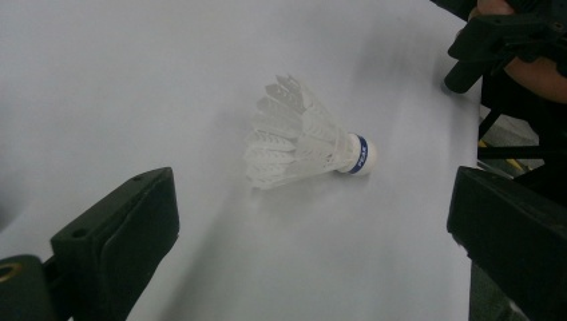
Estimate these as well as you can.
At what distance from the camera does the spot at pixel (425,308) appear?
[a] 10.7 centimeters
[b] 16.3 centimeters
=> b
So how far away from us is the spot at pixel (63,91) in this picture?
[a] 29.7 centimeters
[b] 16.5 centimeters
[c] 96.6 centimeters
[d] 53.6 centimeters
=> b
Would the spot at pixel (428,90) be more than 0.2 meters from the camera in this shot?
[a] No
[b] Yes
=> b
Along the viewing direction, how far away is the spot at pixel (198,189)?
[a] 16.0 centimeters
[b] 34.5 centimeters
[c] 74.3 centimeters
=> a
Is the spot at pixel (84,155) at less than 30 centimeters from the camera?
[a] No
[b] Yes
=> b
